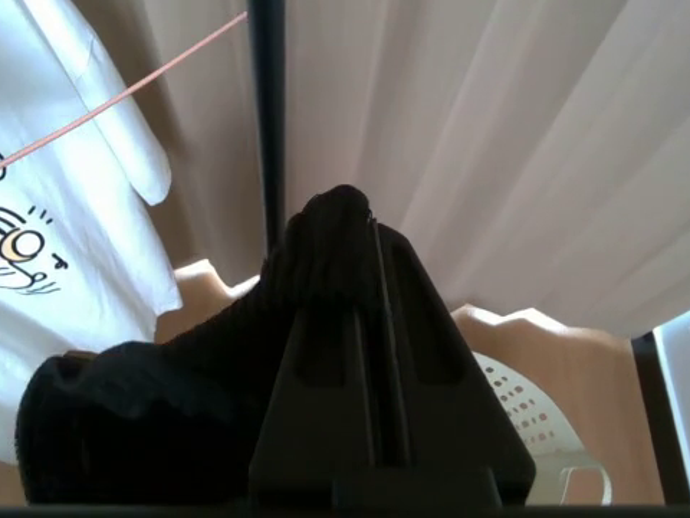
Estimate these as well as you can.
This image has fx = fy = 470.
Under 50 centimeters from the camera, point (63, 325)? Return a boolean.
False
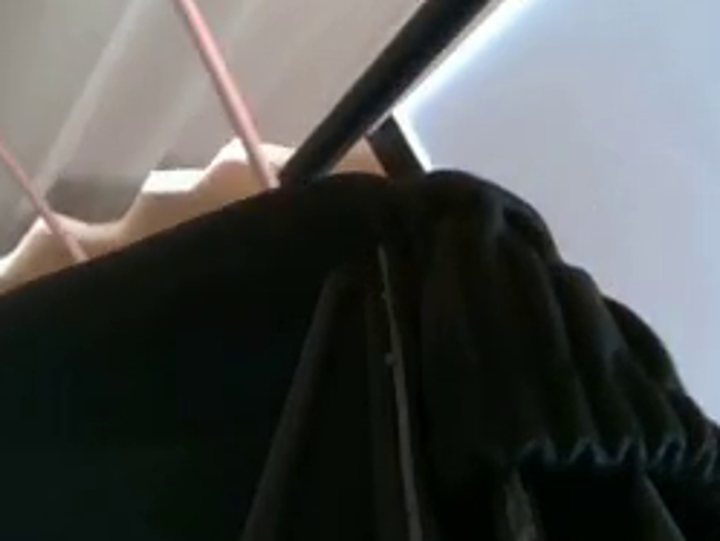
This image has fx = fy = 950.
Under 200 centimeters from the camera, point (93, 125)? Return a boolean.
True
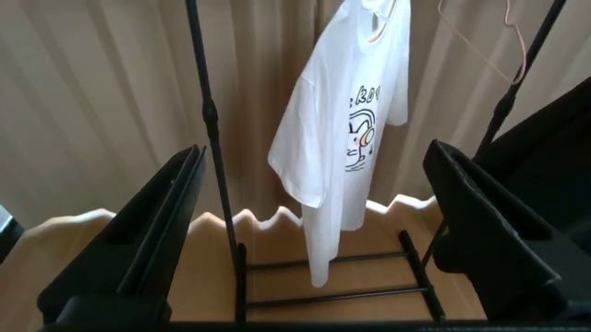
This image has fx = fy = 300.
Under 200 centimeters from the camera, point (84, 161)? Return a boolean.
True
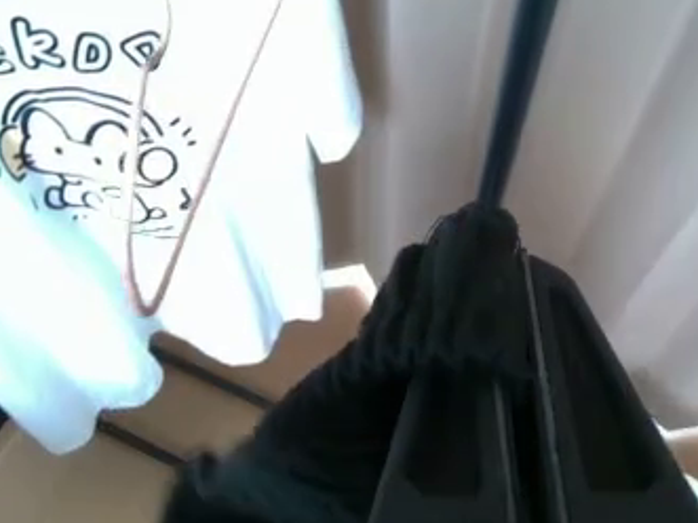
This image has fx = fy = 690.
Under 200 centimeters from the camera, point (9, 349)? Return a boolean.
True
